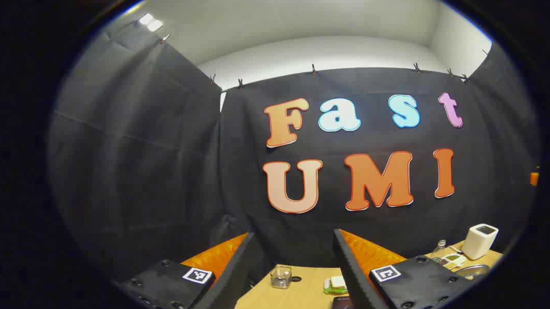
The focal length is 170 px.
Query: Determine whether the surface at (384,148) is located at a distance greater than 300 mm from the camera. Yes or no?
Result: yes
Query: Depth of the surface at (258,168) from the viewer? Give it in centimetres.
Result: About 87.5 cm from the camera.
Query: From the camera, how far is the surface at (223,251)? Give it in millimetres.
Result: 100 mm, roughly.
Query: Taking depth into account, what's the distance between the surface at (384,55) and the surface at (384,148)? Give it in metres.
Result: Best guess: 0.913 m.
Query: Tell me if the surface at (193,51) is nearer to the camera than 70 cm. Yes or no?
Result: no
